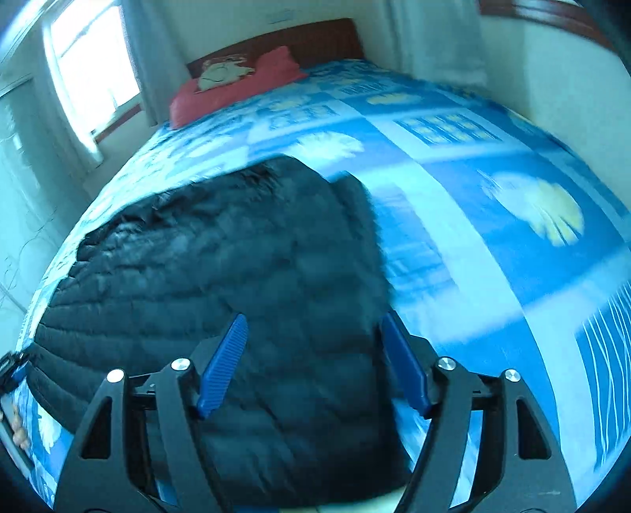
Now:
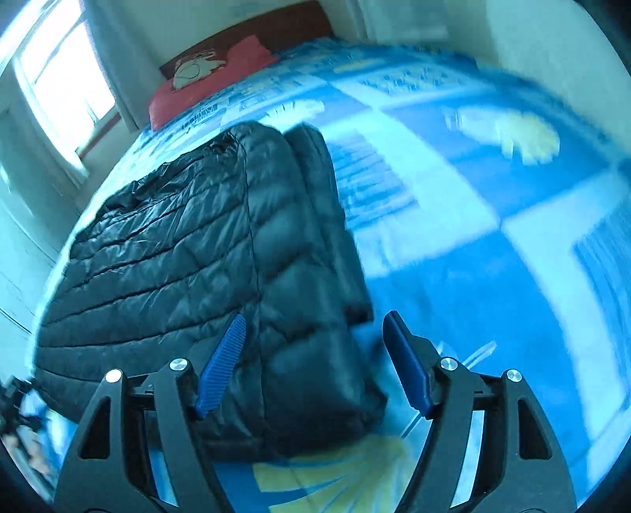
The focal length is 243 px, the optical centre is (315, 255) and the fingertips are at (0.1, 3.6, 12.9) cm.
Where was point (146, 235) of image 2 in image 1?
[172, 269]
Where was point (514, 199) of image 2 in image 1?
[536, 285]
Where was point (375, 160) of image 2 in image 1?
[415, 226]
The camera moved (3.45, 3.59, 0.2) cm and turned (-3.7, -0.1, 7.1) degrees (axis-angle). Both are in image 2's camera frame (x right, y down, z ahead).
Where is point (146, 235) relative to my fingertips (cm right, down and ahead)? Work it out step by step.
Same point in image 1: (172, 269)
Lens distortion: too large to triangulate
Depth by eye ≈ 19.6 cm
Right of the camera ≈ -16.6 cm
Down from the camera ≈ -2.0 cm
From the fingertips = (right, down, depth) - fingertips = (-16.6, -2.0, 19.6) - (0.1, 3.6, 12.9) = (-16.7, -5.6, 6.7) cm
Would the fingertips close on that exact spot? no
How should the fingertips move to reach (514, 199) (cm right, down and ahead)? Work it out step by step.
Same point in image 1: (536, 285)
Lens distortion: too large to triangulate
Depth by eye ≈ 13.8 cm
Right of the camera ≈ 15.5 cm
Down from the camera ≈ -4.4 cm
From the fingertips = (right, down, depth) - fingertips = (15.5, -4.4, 13.8) - (0.1, 3.6, 12.9) = (15.4, -8.0, 0.9) cm
Would the fingertips close on that exact spot? no
